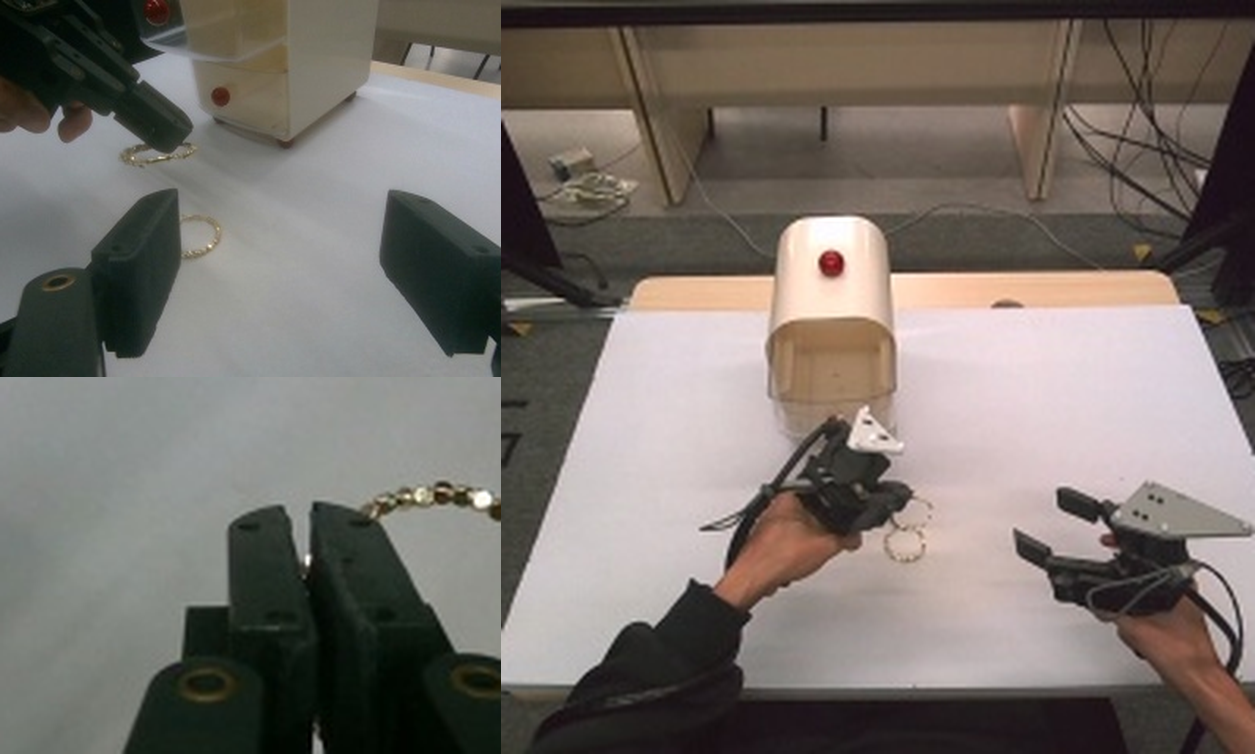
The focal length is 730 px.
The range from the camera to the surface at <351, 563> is 8.9 cm.
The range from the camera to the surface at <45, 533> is 19.3 cm.
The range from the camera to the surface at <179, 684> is 7.1 cm.
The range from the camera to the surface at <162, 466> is 20.3 cm.
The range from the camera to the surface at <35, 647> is 18.2 cm.
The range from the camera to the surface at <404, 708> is 7.6 cm.
